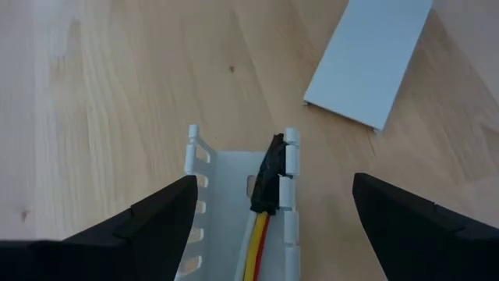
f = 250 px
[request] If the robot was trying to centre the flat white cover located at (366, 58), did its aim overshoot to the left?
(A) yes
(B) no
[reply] A
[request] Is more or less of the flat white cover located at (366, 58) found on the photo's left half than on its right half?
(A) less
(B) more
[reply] A
